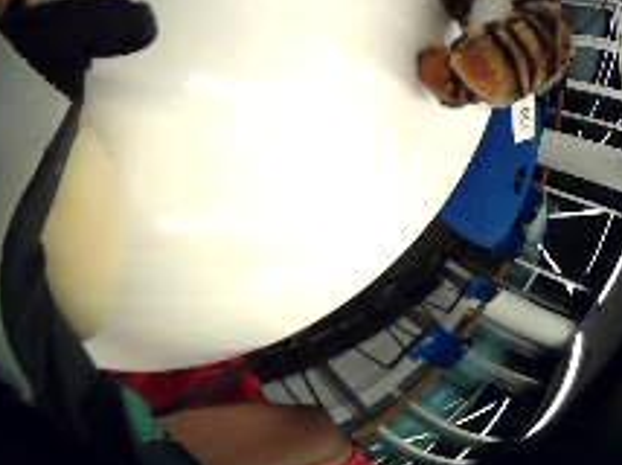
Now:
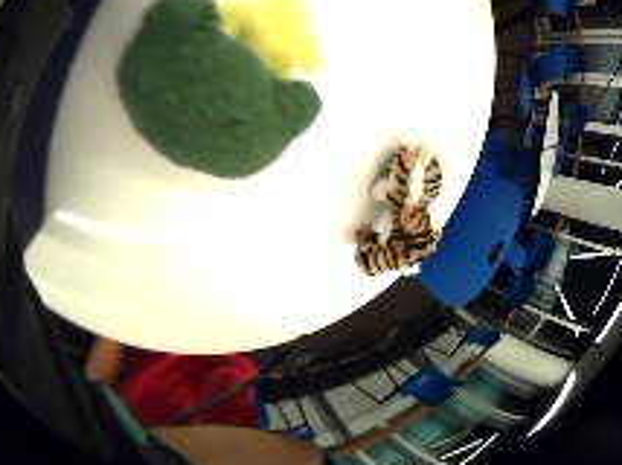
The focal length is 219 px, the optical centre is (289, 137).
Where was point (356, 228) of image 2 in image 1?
[424, 34]
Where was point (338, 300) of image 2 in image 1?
[398, 218]
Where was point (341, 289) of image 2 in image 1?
[404, 189]
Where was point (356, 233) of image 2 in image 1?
[425, 48]
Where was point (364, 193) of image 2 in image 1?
out of view
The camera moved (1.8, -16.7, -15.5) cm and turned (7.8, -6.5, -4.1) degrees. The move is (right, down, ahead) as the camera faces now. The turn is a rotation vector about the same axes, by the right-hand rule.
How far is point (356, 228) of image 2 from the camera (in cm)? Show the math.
Match in image 1: (424, 34)
Lens distortion: too large to triangulate
Estimated depth ~ 27.5 cm
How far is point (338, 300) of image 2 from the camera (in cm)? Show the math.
Match in image 1: (398, 218)
Lens distortion: too large to triangulate
Estimated depth ~ 28.8 cm
